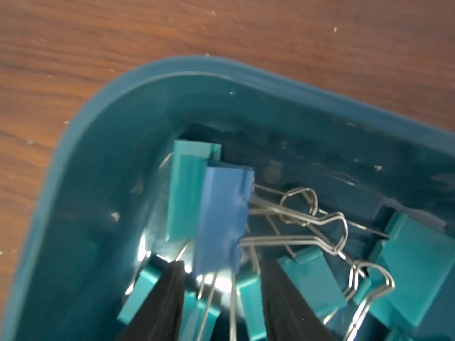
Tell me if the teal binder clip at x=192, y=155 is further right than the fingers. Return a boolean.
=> False
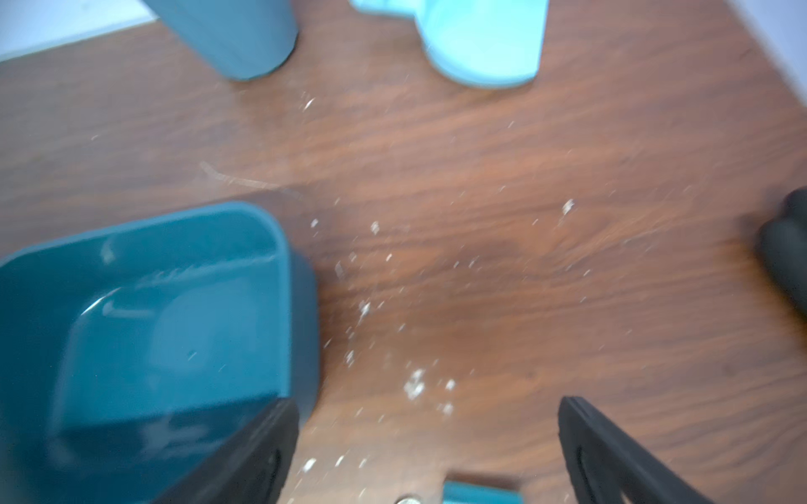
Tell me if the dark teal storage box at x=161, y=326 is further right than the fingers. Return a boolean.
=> False
